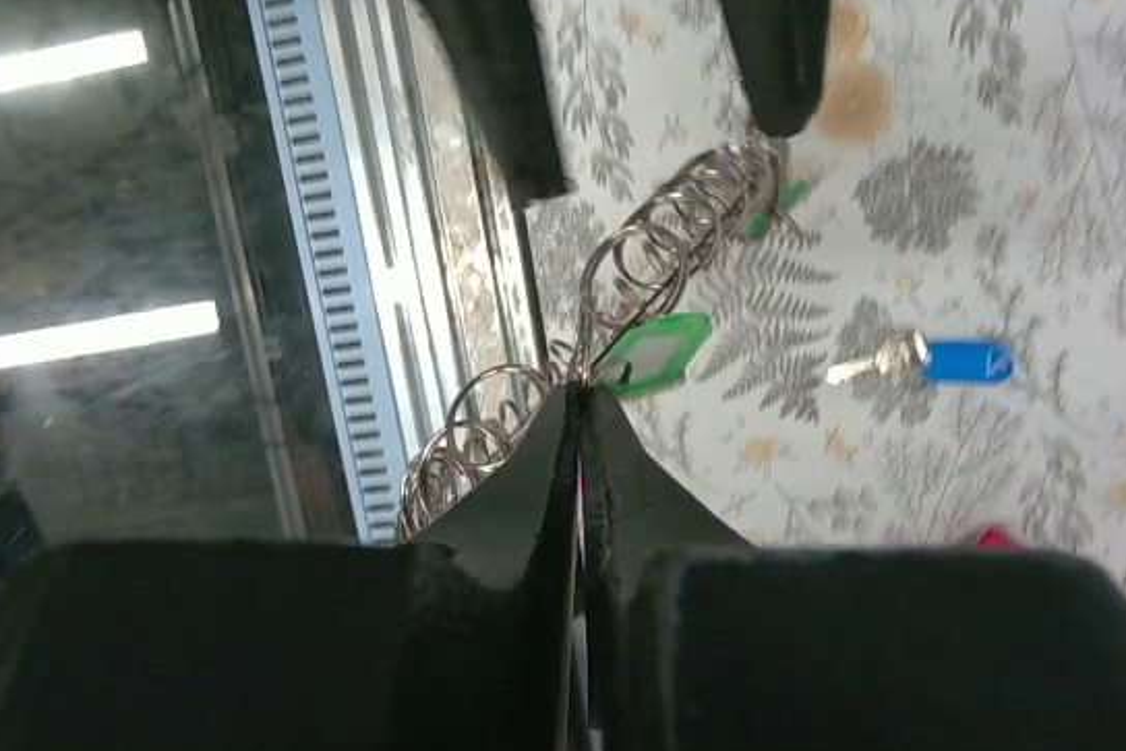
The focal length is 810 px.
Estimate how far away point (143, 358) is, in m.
0.493
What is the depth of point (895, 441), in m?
0.445
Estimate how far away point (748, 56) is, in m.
0.095
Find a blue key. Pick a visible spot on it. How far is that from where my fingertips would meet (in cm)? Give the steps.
Where the fingertips would meet: at (583, 390), depth ≈ 14.9 cm
Blue key: at (978, 361), depth ≈ 42.6 cm
Ahead = object depth − fingertip depth = 42.6 − 14.9 = 27.7 cm
Right of the fingertips ≈ 20.7 cm
Down from the fingertips ≈ 2.0 cm
Straight-line distance = √(ahead² + right² + down²) = √(27.7² + 20.7² + 2.0²) = 34.6 cm
